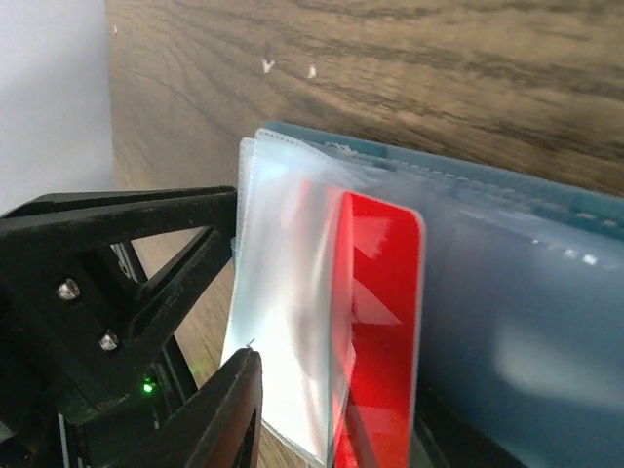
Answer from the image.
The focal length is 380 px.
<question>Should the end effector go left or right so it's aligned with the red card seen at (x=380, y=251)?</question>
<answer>right</answer>
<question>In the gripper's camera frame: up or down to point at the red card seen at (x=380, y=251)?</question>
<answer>up</answer>
